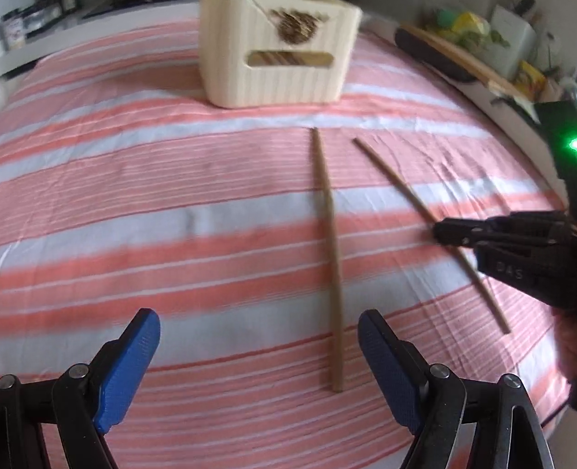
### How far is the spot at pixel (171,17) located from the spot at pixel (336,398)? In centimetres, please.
71.6 cm

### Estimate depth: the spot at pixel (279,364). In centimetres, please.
14.4 cm

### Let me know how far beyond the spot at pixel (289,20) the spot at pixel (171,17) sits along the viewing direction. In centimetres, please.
24.8 cm

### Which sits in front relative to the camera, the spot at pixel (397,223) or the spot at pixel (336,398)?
the spot at pixel (336,398)

